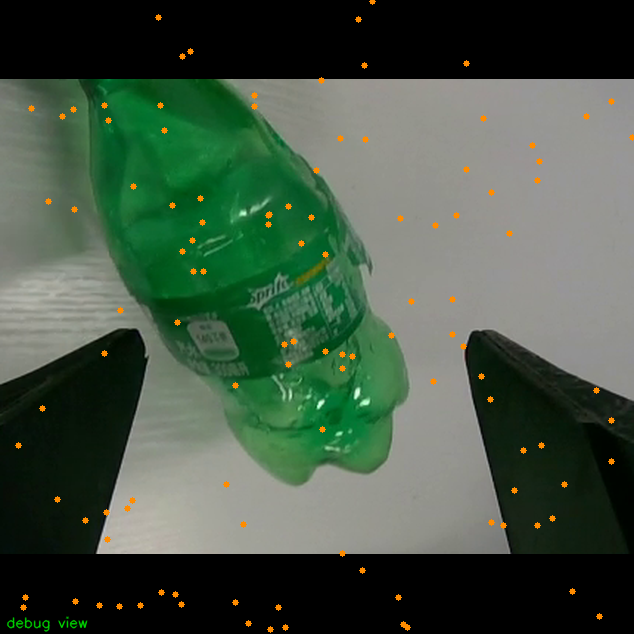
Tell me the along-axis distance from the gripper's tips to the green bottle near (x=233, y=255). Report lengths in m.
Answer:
0.007 m.
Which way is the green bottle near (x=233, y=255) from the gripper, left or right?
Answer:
Left.
